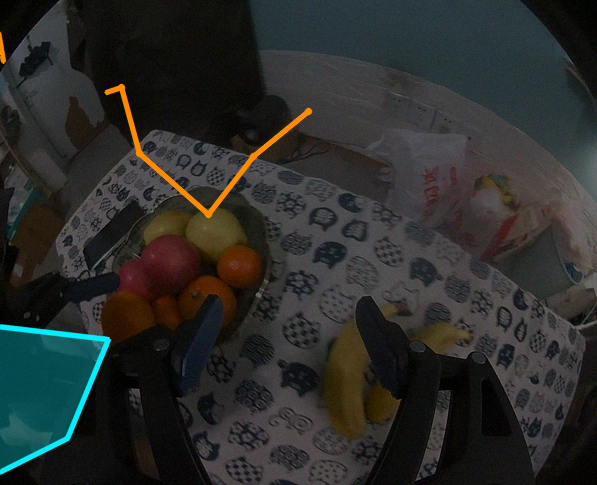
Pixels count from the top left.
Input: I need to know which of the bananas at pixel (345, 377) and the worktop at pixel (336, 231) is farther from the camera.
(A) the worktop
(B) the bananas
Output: (A)
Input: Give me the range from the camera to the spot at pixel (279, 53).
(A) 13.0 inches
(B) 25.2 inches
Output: (B)
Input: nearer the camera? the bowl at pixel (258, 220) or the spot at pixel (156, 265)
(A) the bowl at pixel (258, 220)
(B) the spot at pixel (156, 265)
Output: (B)
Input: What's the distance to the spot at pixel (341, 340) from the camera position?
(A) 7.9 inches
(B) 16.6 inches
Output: (A)
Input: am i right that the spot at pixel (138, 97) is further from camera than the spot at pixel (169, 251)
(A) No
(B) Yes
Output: (B)
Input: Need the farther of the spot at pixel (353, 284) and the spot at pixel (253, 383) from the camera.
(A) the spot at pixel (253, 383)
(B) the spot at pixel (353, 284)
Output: (B)
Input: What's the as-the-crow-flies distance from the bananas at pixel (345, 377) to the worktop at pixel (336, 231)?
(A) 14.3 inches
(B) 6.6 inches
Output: (B)
